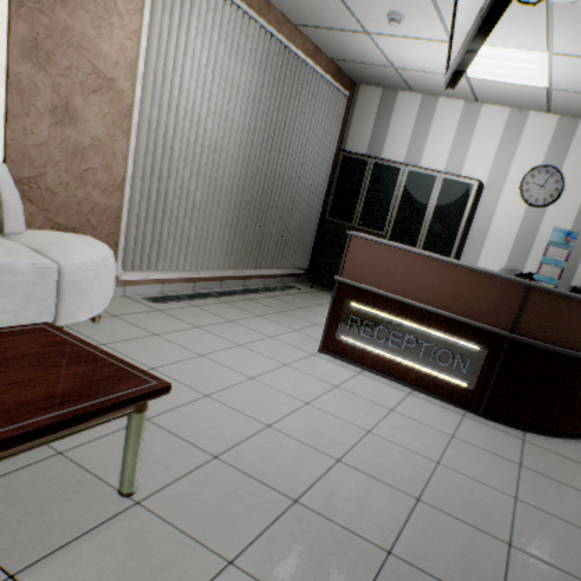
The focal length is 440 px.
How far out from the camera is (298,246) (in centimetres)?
724

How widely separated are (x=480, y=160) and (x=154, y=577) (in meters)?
6.75

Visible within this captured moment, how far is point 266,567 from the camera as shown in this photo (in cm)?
164

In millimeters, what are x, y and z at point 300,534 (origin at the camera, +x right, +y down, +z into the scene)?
(44, 1081, 1844)

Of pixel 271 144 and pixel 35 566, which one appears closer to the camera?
pixel 35 566

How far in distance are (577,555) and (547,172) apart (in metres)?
5.50

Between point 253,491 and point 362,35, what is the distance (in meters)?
5.28

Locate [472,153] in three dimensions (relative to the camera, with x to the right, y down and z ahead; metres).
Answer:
(2.74, -2.01, 6.67)

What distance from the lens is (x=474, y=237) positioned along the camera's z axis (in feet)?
21.9

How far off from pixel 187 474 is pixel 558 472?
2566mm

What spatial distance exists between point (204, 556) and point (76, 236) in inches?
117

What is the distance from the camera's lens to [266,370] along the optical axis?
3.61m

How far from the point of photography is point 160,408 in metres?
2.69

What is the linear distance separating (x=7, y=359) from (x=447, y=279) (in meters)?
3.06

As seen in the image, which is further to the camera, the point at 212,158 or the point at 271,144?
the point at 271,144

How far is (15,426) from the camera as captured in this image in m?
1.38

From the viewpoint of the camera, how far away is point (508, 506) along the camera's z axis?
233cm

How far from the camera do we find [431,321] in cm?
375

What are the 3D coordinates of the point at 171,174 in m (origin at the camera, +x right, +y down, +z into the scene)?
(-1.15, -1.11, 4.76)

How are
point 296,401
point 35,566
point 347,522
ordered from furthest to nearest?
1. point 296,401
2. point 347,522
3. point 35,566

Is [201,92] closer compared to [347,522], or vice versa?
[347,522]

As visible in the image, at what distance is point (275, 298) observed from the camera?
20.3 feet

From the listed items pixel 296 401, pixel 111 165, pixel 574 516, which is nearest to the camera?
pixel 574 516
